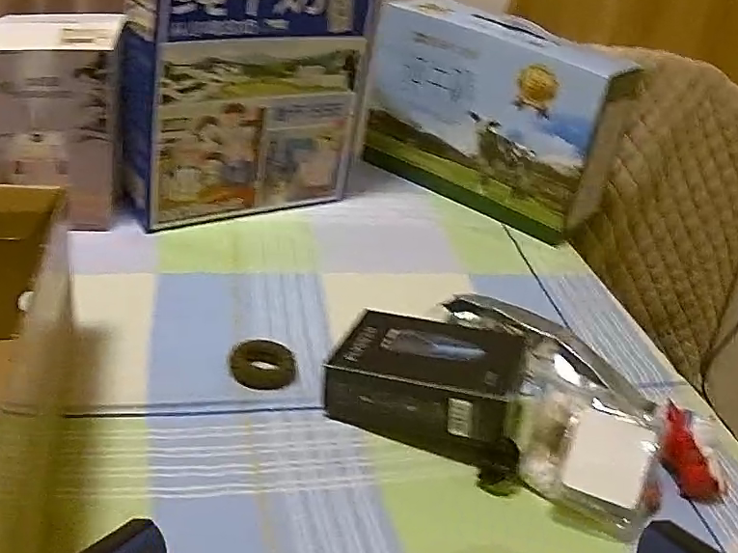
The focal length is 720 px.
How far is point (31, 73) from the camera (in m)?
0.52
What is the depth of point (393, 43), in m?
0.78
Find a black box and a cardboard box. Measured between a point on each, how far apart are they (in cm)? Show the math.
Black box: at (424, 382), depth ≈ 46.3 cm
Cardboard box: at (505, 117), depth ≈ 74.2 cm
Offset across the image ≈ 28.7 cm
Depth offset = 74.2 − 46.3 = 27.9 cm
Total distance = √(offset across the image² + depth offset²) = √(28.7² + 27.9²) = 40.0 cm
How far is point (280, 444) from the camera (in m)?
0.47
